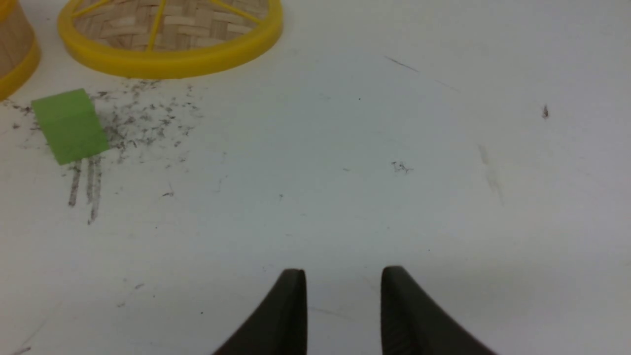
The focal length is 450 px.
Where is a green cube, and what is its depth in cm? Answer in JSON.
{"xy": [64, 110], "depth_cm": 29.8}
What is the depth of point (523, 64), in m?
0.44
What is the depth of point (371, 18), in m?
0.50
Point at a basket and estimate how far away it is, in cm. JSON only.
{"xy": [134, 38], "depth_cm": 39.9}
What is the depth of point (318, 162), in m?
0.32
